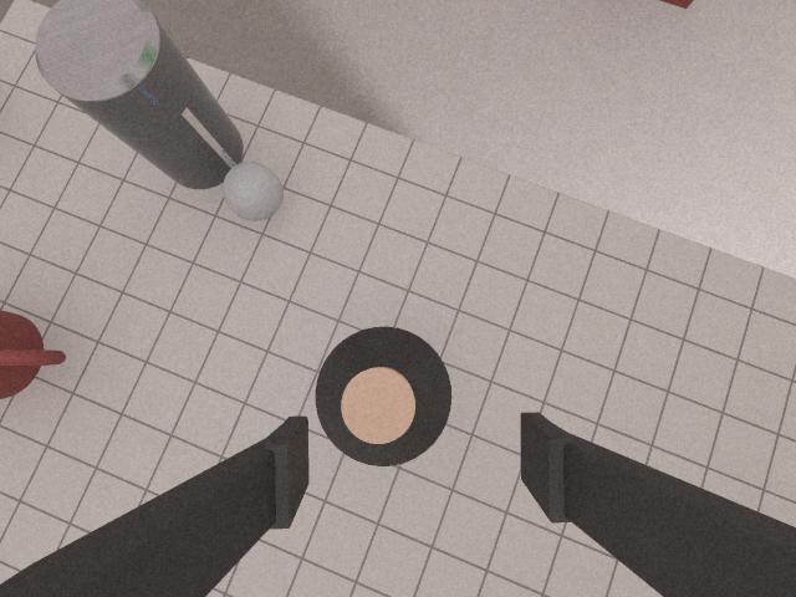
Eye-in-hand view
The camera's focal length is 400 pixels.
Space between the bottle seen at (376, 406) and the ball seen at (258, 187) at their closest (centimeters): 11.8 cm
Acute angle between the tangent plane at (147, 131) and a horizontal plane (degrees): 90°
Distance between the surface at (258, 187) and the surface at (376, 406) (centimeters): 19.4 cm
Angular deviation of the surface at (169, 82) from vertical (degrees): 0°
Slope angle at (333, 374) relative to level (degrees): 52°
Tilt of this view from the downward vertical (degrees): 8°
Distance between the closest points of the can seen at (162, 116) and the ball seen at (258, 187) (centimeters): 1.1 cm
